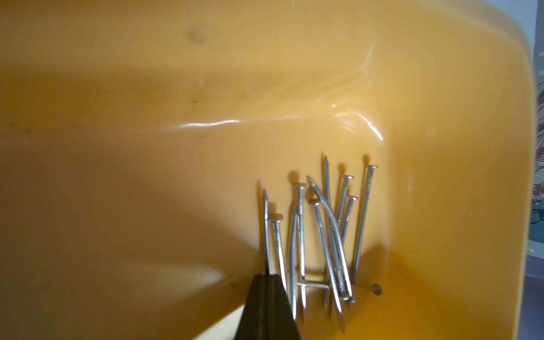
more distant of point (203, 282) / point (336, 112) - point (336, 112)
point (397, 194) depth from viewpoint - 12.9cm
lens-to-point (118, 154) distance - 6.4cm
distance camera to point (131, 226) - 6.8cm
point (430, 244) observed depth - 11.7cm
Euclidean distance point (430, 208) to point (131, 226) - 14.1cm
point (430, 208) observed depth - 11.4cm
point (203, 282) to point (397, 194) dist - 11.8cm
